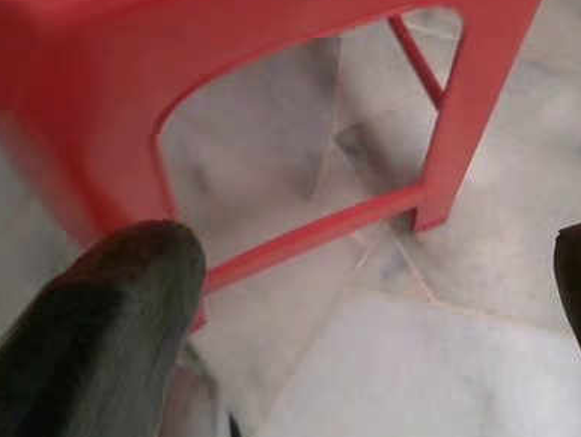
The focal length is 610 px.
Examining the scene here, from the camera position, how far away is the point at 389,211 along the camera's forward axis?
524 mm

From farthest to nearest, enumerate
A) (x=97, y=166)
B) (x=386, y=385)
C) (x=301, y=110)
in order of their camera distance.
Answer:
(x=301, y=110) → (x=386, y=385) → (x=97, y=166)

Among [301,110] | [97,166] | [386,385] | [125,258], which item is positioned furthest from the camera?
[301,110]

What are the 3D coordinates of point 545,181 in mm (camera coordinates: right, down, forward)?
(287, -41, 652)

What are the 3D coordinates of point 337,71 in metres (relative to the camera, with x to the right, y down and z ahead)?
(0.055, -0.167, 0.685)

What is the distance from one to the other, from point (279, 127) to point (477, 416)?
362 millimetres

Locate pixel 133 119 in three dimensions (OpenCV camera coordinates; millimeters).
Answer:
(-61, -38, 242)

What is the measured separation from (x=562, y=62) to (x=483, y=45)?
0.464 metres

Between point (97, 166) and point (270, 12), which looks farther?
point (97, 166)

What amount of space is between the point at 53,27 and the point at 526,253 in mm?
553

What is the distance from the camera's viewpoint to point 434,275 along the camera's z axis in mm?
620

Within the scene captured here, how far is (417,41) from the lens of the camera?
0.704 metres

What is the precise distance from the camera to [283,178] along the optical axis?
2.120 ft

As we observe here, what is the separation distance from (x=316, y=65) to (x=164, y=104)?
0.470 m

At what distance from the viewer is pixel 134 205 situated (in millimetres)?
311

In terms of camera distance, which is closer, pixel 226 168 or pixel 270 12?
pixel 270 12

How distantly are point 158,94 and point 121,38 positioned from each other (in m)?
0.035

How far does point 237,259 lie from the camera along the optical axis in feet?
1.602

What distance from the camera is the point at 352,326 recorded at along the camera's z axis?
0.604m

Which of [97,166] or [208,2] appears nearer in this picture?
[208,2]

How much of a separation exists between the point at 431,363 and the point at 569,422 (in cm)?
14.9

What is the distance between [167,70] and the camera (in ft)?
0.725

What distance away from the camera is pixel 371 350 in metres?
0.597
